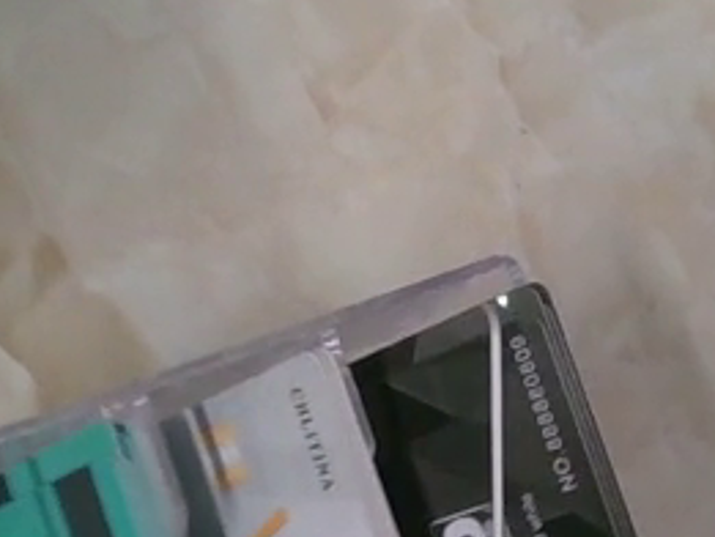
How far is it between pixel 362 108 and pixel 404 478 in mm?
99

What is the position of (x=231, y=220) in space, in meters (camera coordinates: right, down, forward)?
(-0.027, -0.010, 0.247)

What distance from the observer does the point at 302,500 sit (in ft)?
0.601

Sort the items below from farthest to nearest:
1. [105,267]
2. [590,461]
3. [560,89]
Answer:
[560,89] > [105,267] > [590,461]

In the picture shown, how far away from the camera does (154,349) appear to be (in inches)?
9.40

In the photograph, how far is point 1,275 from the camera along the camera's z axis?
23.9 cm

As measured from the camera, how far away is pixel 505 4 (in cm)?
26.6

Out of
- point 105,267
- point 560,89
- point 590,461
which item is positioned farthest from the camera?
point 560,89

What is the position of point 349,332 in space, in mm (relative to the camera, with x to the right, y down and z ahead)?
(-1, 11, 185)

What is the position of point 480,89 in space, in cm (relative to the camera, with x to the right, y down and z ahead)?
(3.0, -4.1, 26.0)

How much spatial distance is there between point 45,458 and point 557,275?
0.119 m

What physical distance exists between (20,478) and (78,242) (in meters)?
0.059

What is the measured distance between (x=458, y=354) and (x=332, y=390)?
22 mm

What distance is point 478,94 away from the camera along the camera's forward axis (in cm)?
26.0

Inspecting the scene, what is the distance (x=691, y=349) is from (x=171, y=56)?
0.445ft

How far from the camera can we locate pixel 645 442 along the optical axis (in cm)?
24.2

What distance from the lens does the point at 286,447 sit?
185 mm

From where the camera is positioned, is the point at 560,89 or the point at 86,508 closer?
the point at 86,508

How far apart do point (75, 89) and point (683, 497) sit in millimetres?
163

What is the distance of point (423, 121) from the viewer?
0.843 ft

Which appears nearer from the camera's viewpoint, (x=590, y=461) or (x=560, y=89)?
(x=590, y=461)

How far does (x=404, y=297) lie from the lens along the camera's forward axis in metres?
0.185
